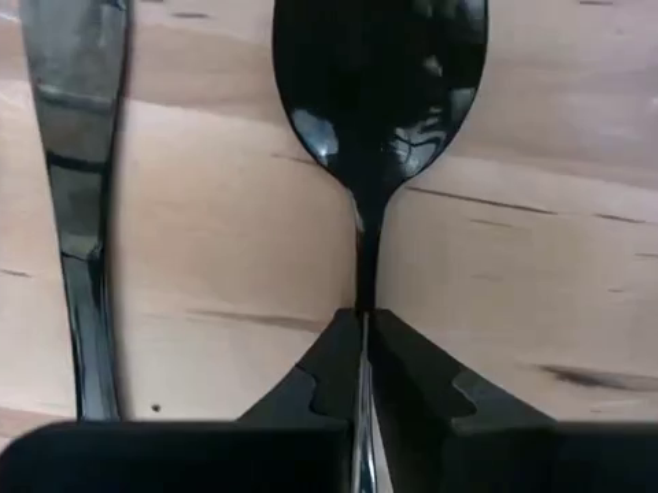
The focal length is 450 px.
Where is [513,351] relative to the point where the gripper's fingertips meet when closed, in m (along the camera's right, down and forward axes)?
(0.038, 0.007, 0.003)

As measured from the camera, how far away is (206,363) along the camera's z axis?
0.115 metres

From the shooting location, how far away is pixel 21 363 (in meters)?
0.115

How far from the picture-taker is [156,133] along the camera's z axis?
9.5 cm

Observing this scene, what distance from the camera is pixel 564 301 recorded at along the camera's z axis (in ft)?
0.353

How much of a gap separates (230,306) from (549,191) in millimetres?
78

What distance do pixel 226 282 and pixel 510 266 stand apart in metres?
0.067

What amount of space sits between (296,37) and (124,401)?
0.334 feet

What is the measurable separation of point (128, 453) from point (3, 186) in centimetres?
9.3

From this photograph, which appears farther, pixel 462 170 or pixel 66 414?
pixel 66 414

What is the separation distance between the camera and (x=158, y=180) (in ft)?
0.323

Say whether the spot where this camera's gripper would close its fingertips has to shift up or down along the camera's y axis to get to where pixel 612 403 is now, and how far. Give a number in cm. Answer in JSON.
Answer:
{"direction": "down", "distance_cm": 2.2}

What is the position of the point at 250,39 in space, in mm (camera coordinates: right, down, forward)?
(-16, -42, 89)

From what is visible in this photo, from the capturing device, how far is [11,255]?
105mm

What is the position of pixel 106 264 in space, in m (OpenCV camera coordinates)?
(-0.054, 0.004, 0.105)

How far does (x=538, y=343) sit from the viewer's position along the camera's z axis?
11.1 centimetres

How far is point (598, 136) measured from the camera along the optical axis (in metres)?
0.095

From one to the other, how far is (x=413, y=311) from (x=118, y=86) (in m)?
0.083

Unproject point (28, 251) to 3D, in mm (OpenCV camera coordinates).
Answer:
(-72, 1, 105)

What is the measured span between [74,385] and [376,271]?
0.086m

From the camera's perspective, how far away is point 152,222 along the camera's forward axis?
102 mm

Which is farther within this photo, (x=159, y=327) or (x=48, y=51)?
(x=159, y=327)

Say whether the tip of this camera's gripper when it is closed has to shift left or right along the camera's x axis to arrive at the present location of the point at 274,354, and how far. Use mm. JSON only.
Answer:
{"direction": "left", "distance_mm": 22}

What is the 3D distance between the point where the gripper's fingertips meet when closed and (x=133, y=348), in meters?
0.059

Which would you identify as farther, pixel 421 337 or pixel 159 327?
pixel 159 327
